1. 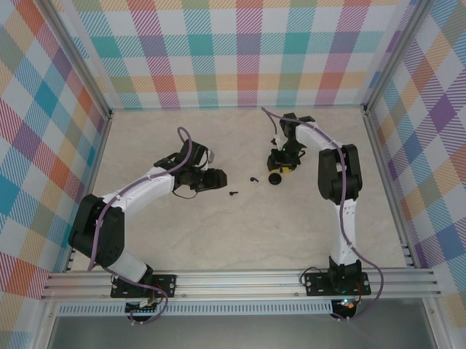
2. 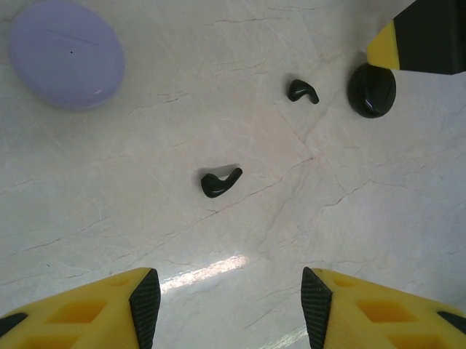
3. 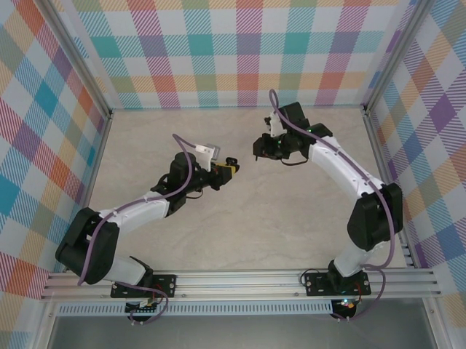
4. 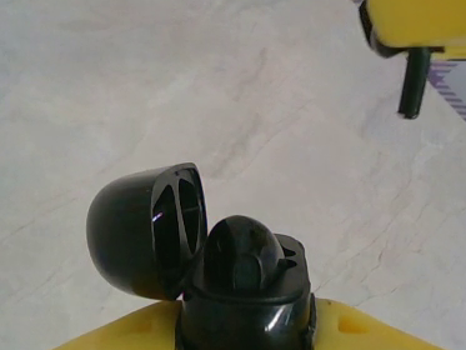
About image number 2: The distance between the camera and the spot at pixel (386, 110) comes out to 25 centimeters.
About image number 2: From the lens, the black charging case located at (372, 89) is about 24 centimeters away.
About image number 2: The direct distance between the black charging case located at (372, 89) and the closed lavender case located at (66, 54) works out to 23 centimeters.
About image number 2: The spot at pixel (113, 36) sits 14 centimeters from the camera.
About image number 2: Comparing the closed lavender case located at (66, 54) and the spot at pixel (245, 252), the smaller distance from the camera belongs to the closed lavender case located at (66, 54).
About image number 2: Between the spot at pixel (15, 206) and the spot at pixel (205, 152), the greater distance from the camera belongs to the spot at pixel (205, 152).
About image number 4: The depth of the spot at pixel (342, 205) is 40 centimeters.
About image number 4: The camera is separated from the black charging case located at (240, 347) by 7 centimeters.
